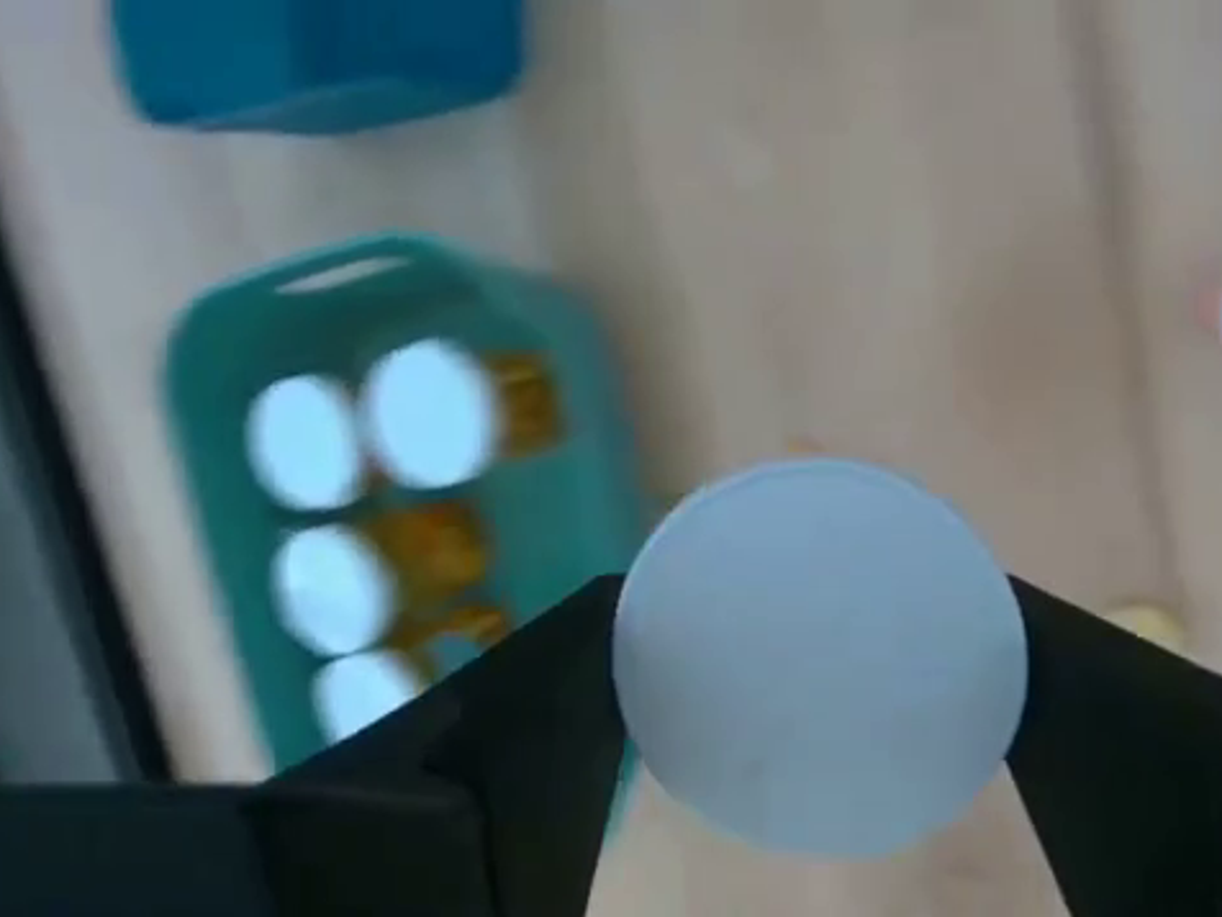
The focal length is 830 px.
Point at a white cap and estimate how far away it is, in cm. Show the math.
Position in the image: (820, 656)
Opposite edges: (614, 657), (1025, 657)
Size in the image = 1025 - 614 = 411 px
Real size ~ 4.4 cm
Distance from the camera = focal length * real size / size in the image = 830 * 4.4 / 411 = 8.9 cm
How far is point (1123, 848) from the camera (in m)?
0.074
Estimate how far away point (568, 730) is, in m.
0.078
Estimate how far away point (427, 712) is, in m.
0.069
